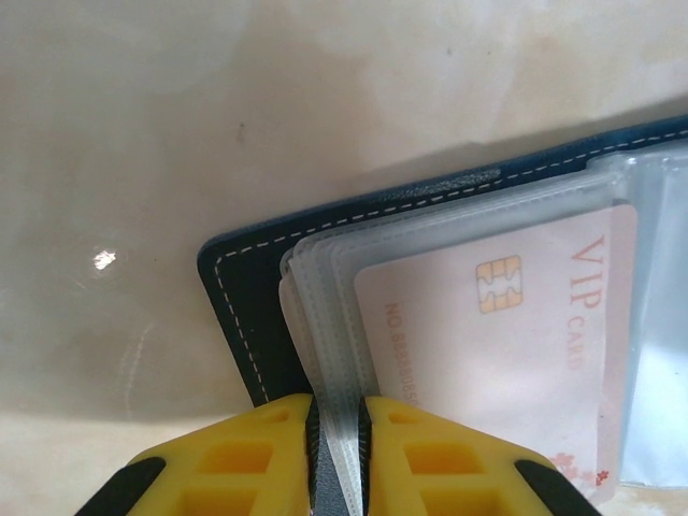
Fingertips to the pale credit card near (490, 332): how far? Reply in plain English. The distance separating the pale credit card near (490, 332) from the fingertips is 1.5 in.
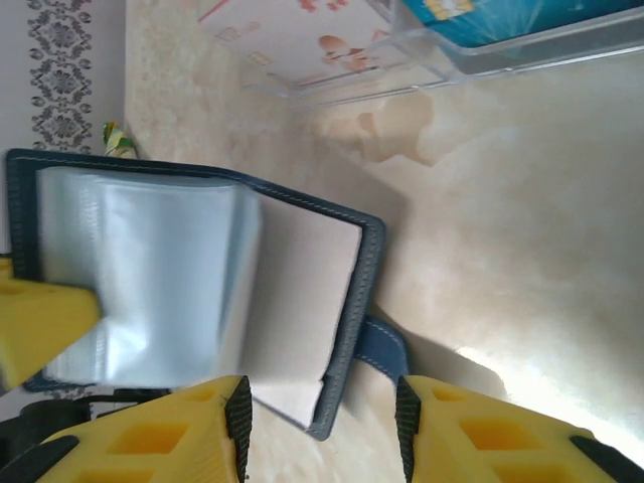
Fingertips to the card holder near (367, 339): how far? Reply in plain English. The distance separating the card holder near (367, 339) from the fingertips is 3.1 in.
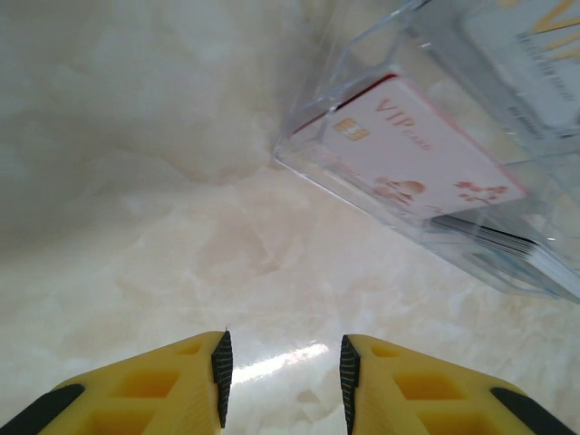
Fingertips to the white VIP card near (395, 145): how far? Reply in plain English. The distance separating the white VIP card near (395, 145) from the fingertips is 3.4 in.
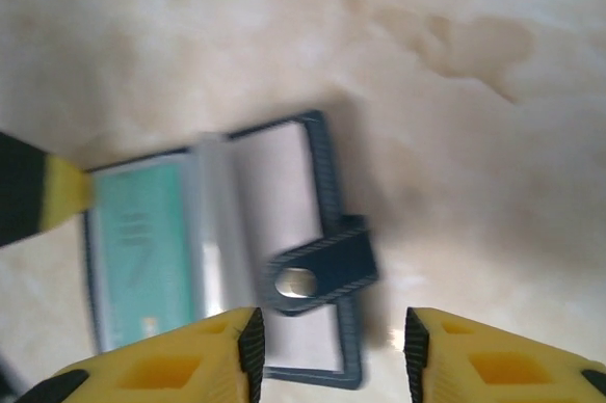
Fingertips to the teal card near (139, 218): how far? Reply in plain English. The distance separating the teal card near (139, 218) from the fingertips is 5.4 in.
